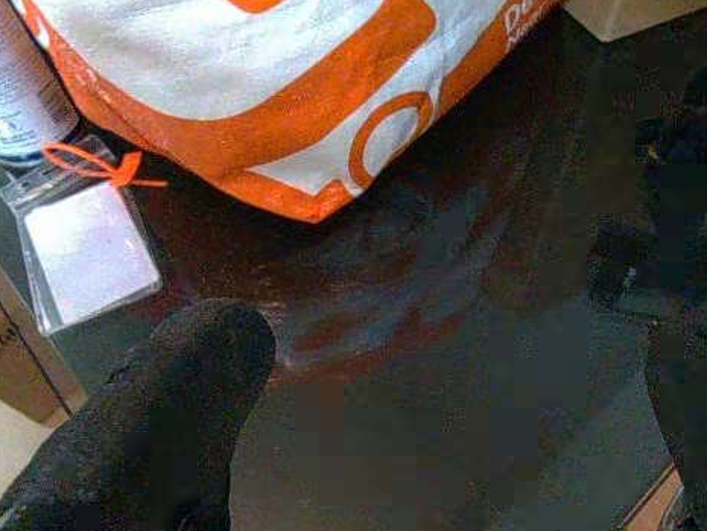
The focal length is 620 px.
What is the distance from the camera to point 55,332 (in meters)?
0.307

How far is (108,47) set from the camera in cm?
24.3

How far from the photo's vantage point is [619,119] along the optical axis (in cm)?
35.6

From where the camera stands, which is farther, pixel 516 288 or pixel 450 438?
pixel 516 288

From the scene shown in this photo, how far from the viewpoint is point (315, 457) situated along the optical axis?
275mm

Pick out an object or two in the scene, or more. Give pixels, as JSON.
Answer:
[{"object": "clear badge holder", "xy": [85, 247]}]

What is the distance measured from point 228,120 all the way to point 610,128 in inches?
8.74

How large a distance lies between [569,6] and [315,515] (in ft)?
1.161

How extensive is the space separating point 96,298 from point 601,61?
1.073 ft

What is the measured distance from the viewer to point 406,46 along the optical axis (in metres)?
0.281

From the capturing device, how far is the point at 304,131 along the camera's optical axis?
283mm

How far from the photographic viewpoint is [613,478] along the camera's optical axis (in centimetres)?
25.8

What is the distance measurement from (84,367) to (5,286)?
0.256 ft

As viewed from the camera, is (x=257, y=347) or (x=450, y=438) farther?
(x=450, y=438)

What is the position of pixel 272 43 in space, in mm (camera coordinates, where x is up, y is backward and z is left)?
(86, -244, 31)

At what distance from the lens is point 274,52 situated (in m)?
0.247

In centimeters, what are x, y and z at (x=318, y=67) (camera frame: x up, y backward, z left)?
(8.2, -26.1, 1.4)

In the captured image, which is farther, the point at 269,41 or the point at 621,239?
the point at 621,239
